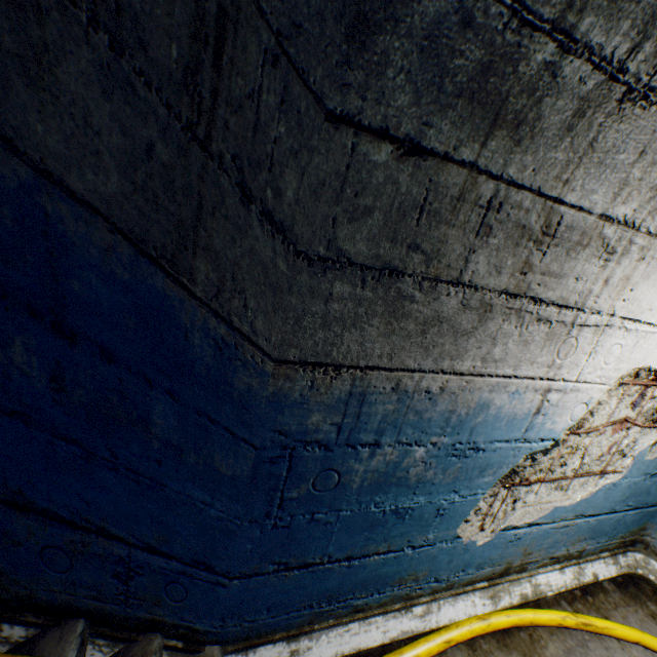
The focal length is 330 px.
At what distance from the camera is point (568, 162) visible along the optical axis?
3.33 ft

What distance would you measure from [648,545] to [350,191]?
3.70m

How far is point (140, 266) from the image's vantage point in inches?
31.1

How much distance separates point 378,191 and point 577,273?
0.91 meters

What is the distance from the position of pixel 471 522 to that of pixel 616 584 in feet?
6.01

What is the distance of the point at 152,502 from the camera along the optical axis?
1.06 m

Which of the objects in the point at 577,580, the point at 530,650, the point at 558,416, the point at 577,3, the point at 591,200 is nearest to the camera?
the point at 577,3

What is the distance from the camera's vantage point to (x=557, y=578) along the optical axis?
228cm

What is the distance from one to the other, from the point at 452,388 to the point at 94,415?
1.19 meters

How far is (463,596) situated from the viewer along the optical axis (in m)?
1.98

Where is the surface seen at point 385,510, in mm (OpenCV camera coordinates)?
(253, 809, 1458)

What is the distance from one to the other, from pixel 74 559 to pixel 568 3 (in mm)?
2035

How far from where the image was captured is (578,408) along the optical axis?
163 cm

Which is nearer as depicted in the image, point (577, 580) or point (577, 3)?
point (577, 3)

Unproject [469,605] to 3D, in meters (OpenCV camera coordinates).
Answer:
(0.85, 1.67, 1.98)

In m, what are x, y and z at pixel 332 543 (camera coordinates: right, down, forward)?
(0.02, 0.94, 1.43)

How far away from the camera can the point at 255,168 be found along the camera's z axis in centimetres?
79

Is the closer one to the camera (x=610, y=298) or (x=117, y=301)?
(x=117, y=301)

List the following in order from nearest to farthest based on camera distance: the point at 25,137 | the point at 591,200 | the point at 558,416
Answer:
the point at 25,137 < the point at 591,200 < the point at 558,416

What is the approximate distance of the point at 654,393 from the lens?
1.81 m

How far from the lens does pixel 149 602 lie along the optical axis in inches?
48.1

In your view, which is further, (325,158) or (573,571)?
(573,571)

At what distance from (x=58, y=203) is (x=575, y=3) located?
1.24 meters
